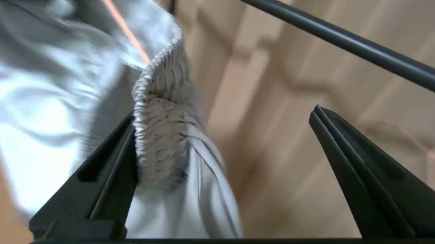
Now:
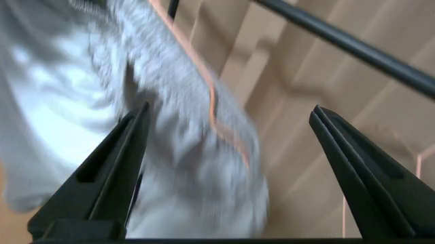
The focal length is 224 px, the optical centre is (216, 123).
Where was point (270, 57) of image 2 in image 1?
[271, 55]
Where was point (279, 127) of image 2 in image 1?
[284, 127]
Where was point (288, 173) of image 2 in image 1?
[296, 173]
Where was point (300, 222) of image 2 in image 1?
[310, 222]
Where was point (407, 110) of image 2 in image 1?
[416, 104]
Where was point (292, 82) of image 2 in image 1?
[296, 79]
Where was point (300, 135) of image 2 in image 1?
[306, 134]
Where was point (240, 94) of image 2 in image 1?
[243, 95]
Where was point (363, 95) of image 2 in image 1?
[369, 91]
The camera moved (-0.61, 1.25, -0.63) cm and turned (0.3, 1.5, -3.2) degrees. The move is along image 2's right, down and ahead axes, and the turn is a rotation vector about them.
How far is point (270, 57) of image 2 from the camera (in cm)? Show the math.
Same point in image 1: (271, 55)
Lens distortion: small
With the camera's turn undone = (271, 55) rotated by (-0.3, -1.5, 3.2) degrees = (268, 60)
Parallax in y = 60 - 57 = 3 px, too small to triangulate
Depth by eye ≈ 55.8 cm
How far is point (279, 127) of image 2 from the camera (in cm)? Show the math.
Same point in image 1: (284, 127)
Lens distortion: small
With the camera's turn undone = (284, 127) rotated by (-0.3, -1.5, 3.2) degrees = (277, 132)
Parallax in y = 132 - 127 = 5 px, too small to triangulate
Depth by eye ≈ 61.3 cm
